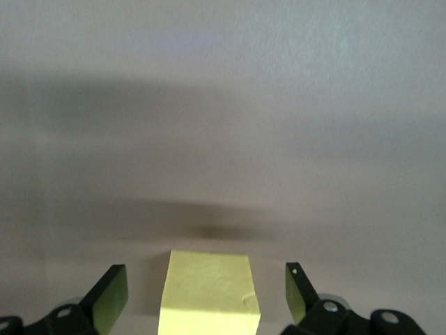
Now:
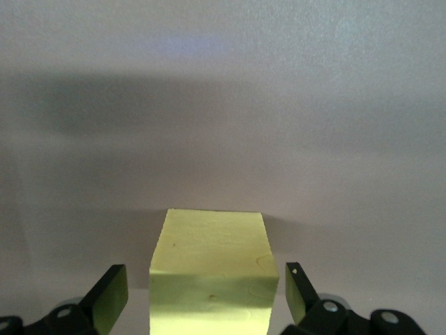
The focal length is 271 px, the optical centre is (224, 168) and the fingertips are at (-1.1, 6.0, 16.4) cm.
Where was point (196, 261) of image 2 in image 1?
[196, 301]
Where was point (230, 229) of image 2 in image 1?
[222, 272]
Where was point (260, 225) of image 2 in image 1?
[246, 267]
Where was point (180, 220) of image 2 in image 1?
[182, 262]
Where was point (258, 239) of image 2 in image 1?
[245, 281]
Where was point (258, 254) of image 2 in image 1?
[244, 295]
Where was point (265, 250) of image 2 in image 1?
[250, 291]
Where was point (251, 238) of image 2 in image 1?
[239, 280]
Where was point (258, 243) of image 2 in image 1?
[244, 285]
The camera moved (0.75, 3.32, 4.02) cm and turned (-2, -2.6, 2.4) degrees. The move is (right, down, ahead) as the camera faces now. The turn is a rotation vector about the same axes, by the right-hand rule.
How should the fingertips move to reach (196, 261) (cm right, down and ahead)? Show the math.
Match in image 1: (196, 301)
Lens distortion: small
With the camera's turn undone = (196, 301) rotated by (2, 2.6, -2.4) degrees = (214, 290)
Parallax in y = 290 - 261 = 29 px
Pixels from centre = 290 - 168 = 122 px
Depth = (focal length * move down - pixels from centre * move ahead) / parallax = (271 * 3.32 - 122 * 4.02) / 29 = (899.72 - 490.44) / 29 = 409.28 / 29 = 14.1 cm
Right of the camera = (x - centre x) * depth / focal length = (196 - 224) * 14.1 / 271 = -1.5 cm
Down from the camera = (y - centre y) * depth / focal length = (261 - 168) * 14.1 / 271 = 4.8 cm
Offset = (right, down, depth) - fingertips = (-1.5, 4.8, 14.1) - (-1.1, 6.0, 16.4) = (-0.4, -1.2, -2.3) cm
Between the fingers? maybe
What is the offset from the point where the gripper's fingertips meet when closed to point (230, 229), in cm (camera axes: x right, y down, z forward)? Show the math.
Match in image 1: (222, 272)
Lens distortion: small
With the camera's turn undone = (222, 272) rotated by (2, 2.6, -2.4) degrees = (238, 261)
Parallax in y = 261 - 229 = 32 px
Pixels from centre = 261 - 168 = 93 px
Depth = (focal length * move down - pixels from centre * move ahead) / parallax = (271 * 3.32 - 93 * 4.02) / 32 = (899.72 - 373.86) / 32 = 525.86 / 32 = 16.4 cm
Right of the camera = (x - centre x) * depth / focal length = (230 - 224) * 16.4 / 271 = 0.4 cm
Down from the camera = (y - centre y) * depth / focal length = (229 - 168) * 16.4 / 271 = 3.7 cm
Offset = (right, down, depth) - fingertips = (0.4, 3.7, 16.4) - (-1.1, 6.0, 16.4) = (1.5, -2.3, 0.0) cm
Between the fingers? no
